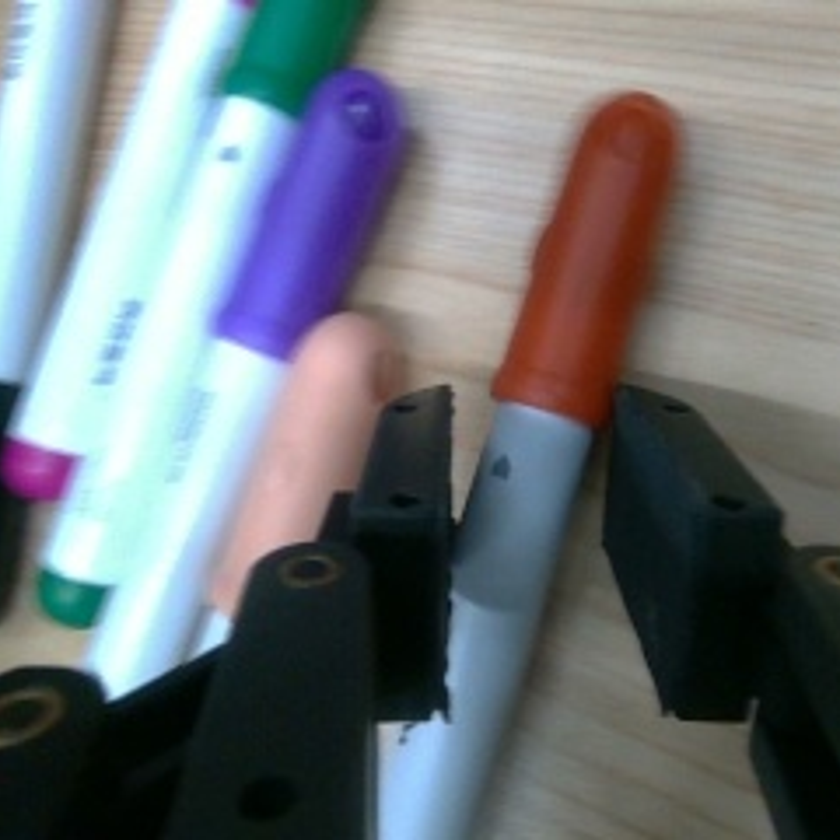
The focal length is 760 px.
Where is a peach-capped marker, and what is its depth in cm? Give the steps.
Pixel: (313, 435)
Edges: (227, 614), (375, 317)
Span in pixels = sqrt((375 - 227)^2 + (614 - 317)^2) = 332 px
True span ≈ 4.9 cm
Depth = focal length * true span / span in pixels = 760 * 4.9 / 332 = 11.2 cm
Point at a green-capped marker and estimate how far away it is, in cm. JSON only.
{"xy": [288, 43], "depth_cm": 12.1}
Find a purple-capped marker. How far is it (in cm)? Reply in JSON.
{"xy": [313, 211], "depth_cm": 11.6}
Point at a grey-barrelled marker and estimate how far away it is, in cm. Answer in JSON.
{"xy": [568, 351], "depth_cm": 10.5}
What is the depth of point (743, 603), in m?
0.071
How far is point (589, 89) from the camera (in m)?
0.121
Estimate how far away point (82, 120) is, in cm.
14.1
